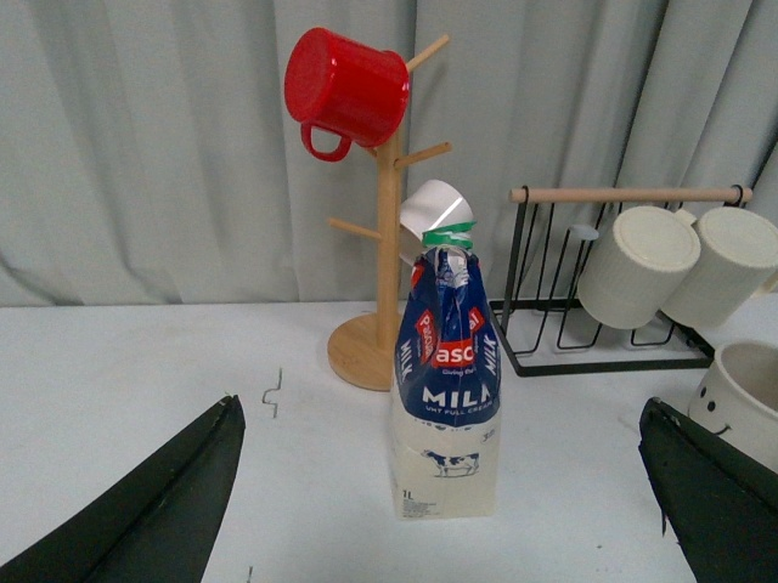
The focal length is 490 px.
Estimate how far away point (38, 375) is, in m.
0.495
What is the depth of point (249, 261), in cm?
56.9
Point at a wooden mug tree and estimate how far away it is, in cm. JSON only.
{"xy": [360, 346], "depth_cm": 51.9}
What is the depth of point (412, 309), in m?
0.340
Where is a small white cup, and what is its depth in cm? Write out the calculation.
Position in the image: (435, 205)
Opposite edges: (400, 236), (459, 193)
Size in the image = √((459 − 400)² + (236 − 193)²) = 73 px
Real size ≈ 7.3 cm
Distance = focal length × real size / size in the image = 490 × 7.3 / 73 = 49.0 cm
